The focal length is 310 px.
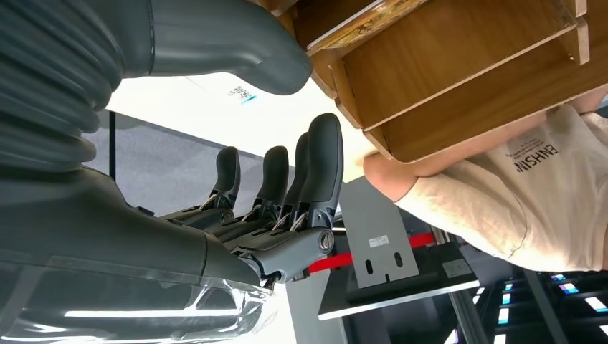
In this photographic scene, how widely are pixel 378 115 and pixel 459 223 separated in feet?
1.270

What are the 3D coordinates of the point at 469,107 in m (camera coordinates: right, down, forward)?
(0.090, -0.037, 0.166)

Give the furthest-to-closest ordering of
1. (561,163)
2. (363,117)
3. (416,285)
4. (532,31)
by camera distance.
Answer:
(416,285)
(561,163)
(363,117)
(532,31)

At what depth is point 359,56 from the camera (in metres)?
0.177

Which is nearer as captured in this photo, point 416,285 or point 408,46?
point 408,46

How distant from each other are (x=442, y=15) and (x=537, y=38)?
44 millimetres

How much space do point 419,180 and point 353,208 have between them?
2.022ft

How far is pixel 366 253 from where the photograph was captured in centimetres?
104.0

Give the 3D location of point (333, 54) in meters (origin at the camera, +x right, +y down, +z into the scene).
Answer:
(0.017, -0.068, 0.173)

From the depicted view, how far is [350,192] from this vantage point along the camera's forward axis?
112.8cm

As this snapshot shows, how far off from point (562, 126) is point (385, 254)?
0.613 meters

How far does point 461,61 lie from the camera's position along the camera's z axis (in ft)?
0.477

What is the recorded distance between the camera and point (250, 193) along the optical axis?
8.967 ft

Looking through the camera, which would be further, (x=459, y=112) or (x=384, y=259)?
(x=384, y=259)

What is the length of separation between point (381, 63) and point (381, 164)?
0.367 meters

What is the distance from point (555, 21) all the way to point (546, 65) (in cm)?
2.8

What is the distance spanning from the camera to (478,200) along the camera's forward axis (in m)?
0.476

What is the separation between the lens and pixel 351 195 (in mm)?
1126

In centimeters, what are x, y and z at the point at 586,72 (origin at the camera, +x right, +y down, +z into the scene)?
(13.0, -4.8, 14.0)

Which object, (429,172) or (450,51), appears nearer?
(450,51)

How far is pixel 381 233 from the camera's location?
3.414 ft

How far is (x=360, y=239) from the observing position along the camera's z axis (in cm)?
106.3

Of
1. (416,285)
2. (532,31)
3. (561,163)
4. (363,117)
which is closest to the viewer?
(532,31)
